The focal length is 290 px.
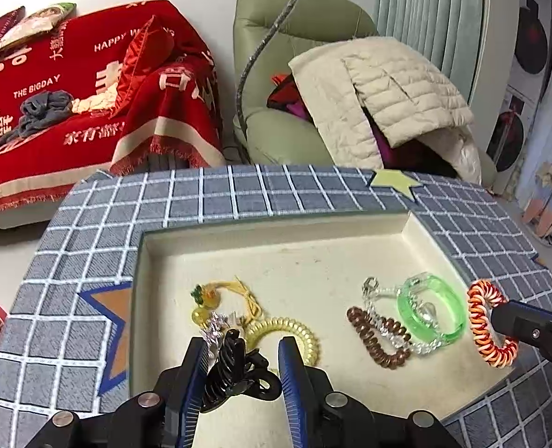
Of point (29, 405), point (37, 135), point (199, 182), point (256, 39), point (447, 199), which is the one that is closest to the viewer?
point (29, 405)

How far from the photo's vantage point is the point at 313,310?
0.741 feet

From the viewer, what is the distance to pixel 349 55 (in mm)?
683

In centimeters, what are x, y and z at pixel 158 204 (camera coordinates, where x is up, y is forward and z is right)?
(2.7, 32.8, -13.9)

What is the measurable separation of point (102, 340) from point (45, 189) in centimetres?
91.4

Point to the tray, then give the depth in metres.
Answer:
[418,231], 0.299 metres

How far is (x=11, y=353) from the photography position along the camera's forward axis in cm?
14.7

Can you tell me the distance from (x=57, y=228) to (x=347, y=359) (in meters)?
0.34

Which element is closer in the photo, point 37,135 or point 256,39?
point 37,135

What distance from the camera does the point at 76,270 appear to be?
0.761ft

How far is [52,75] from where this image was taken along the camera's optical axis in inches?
38.93

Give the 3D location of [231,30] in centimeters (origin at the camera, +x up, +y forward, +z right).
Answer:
(106.3, 129.4, -20.1)

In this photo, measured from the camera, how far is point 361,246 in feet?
0.98

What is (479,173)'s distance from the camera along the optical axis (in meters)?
0.74

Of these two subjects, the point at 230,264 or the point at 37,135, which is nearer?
the point at 230,264

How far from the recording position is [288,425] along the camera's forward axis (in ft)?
0.50

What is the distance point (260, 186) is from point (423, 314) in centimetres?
24.6

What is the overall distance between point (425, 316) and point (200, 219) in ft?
0.81
